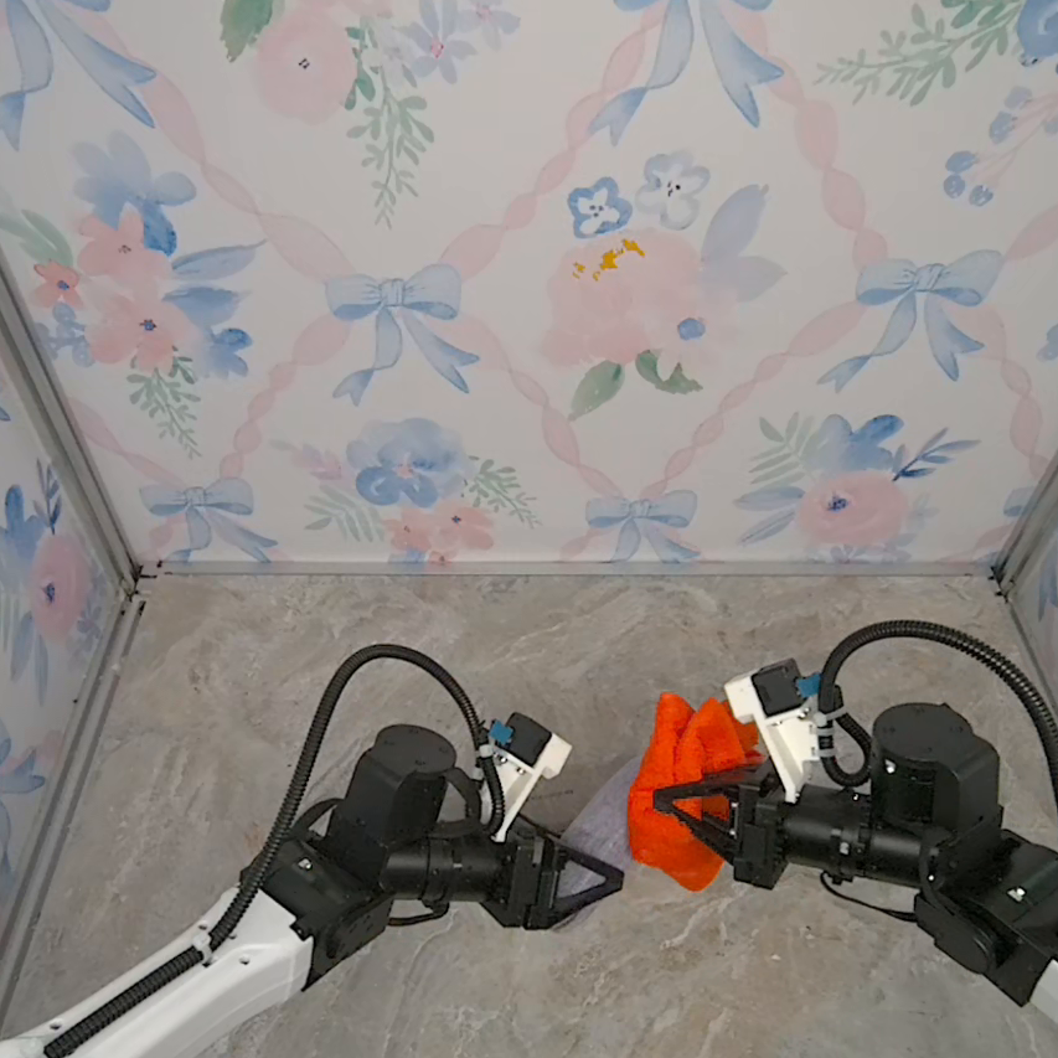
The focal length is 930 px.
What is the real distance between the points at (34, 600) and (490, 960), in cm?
66.0
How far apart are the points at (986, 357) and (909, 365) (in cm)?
8.1
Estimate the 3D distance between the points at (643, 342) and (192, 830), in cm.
72.6
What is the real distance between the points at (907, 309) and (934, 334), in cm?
4.6
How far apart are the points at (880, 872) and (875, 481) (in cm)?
70.4
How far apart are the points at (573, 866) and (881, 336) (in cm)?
68.6
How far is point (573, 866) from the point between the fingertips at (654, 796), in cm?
10.5
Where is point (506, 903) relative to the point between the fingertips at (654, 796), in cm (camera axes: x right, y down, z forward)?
-11.1, 7.0, -4.2
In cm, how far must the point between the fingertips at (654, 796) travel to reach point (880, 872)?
16.6
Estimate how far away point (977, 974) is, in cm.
54.3
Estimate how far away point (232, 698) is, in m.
1.100
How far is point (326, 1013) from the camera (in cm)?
87.0
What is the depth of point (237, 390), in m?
1.064
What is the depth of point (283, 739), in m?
1.067
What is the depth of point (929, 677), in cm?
112.9
